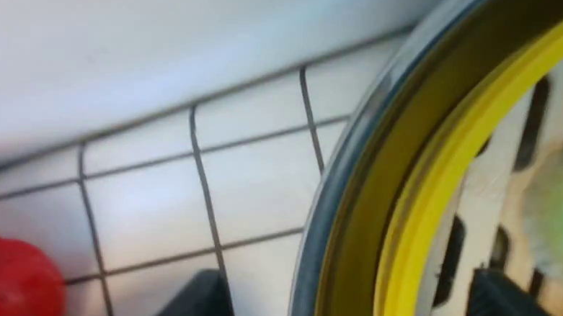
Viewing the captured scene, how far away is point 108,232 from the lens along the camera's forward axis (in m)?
0.259

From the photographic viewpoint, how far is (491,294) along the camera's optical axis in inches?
3.99

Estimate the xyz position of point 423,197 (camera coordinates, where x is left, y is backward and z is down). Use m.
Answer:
(-0.037, -0.168, 0.010)

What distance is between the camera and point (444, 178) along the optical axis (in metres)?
0.166

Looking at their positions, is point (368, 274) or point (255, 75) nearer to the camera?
point (368, 274)

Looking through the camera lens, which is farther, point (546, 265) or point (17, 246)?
point (17, 246)

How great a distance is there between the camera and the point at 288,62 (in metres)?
0.233

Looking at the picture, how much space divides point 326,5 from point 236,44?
0.031m

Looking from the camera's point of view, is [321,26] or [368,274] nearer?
[368,274]

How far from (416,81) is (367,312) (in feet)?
0.210

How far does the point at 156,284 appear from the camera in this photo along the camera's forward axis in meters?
0.261

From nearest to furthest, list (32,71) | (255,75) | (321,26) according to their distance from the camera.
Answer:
(32,71), (321,26), (255,75)

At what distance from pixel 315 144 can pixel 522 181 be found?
83 mm

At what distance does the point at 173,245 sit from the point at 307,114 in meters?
0.072

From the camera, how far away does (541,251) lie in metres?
0.189

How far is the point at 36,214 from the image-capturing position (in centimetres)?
26.7

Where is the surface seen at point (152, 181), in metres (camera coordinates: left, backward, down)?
(0.049, -0.256, 0.009)

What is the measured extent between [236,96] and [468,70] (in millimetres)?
107

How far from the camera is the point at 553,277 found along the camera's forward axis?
191mm

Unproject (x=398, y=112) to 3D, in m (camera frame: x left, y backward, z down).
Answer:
(-0.031, -0.172, -0.012)

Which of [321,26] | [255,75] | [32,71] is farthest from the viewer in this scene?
[255,75]

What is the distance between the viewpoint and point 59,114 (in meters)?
0.217

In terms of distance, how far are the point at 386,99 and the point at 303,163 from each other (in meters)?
0.079
